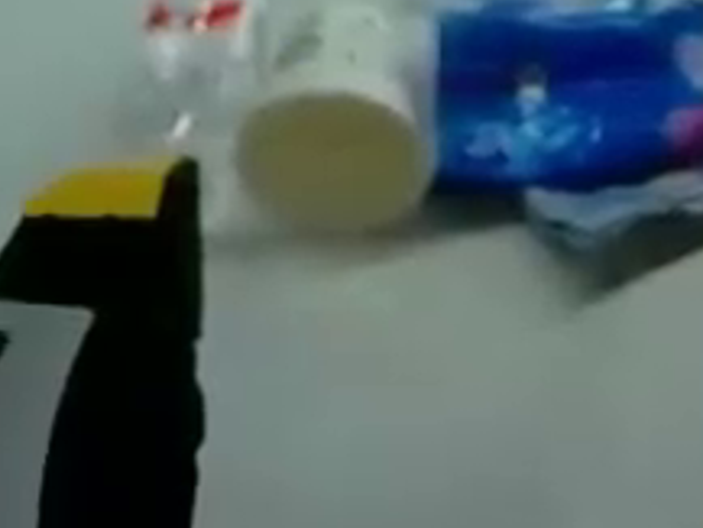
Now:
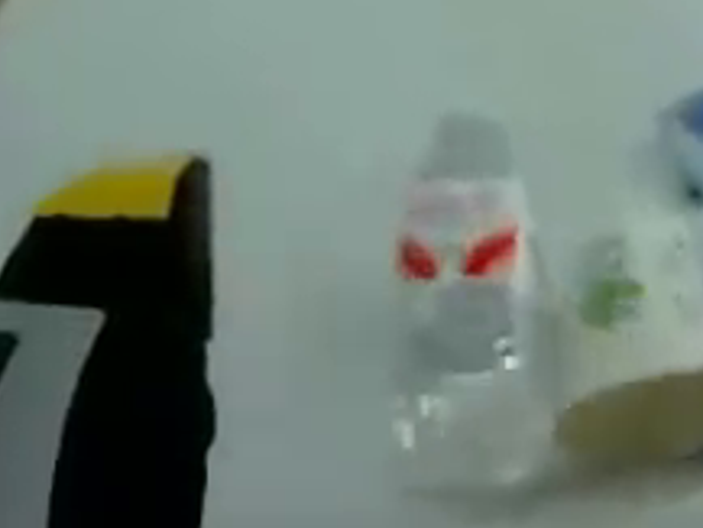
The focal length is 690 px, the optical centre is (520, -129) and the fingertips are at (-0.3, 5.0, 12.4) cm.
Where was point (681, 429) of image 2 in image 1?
[359, 189]
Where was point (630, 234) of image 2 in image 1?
[327, 10]
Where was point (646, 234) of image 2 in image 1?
[341, 12]
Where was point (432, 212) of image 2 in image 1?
out of view
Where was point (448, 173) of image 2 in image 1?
out of view
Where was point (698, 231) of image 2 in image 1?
[397, 27]
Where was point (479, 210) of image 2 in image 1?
out of view
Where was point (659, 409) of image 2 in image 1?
[321, 145]
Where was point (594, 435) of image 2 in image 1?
[273, 173]
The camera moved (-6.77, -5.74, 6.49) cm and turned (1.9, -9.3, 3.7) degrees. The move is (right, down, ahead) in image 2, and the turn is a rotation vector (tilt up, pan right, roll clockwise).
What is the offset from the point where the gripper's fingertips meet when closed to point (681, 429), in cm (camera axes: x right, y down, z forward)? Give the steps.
Match in image 1: (359, 189)
Lens distortion: too large to triangulate
Estimated depth ≈ 16.3 cm
Right of the camera ≈ 5.2 cm
Down from the camera ≈ 18.0 cm
Offset = (right, down, depth) - fingertips = (5.2, 18.0, 16.3) - (-0.3, 5.0, 12.4) = (5.5, 13.0, 3.9) cm
Between the fingers? no
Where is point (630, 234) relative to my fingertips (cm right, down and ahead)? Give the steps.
Match in image 1: (327, 10)
Lens distortion: too large to triangulate
Estimated depth ≈ 21.9 cm
Right of the camera ≈ 3.9 cm
Down from the camera ≈ 12.9 cm
Offset = (right, down, depth) - fingertips = (3.9, 12.9, 21.9) - (-0.3, 5.0, 12.4) = (4.2, 7.9, 9.5) cm
Between the fingers? no
